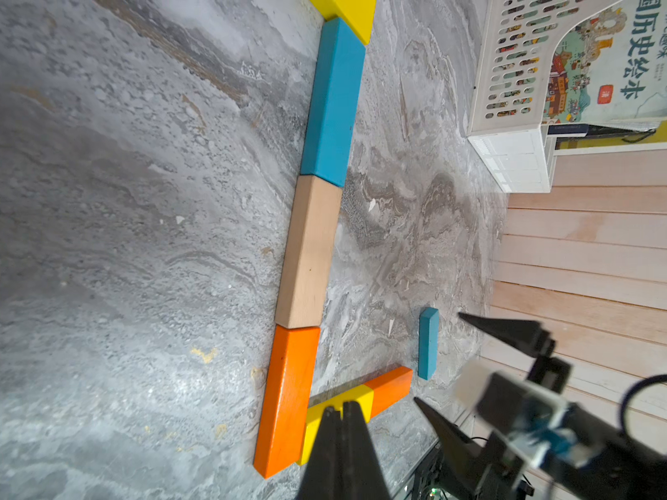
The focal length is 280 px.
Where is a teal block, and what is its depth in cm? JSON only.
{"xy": [342, 49], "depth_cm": 17.4}
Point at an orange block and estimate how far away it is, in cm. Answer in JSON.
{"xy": [292, 367], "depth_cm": 17.8}
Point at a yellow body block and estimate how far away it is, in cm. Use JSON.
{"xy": [358, 23], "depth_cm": 18.2}
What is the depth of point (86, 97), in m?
0.101
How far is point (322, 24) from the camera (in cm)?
17.8
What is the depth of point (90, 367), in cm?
11.2
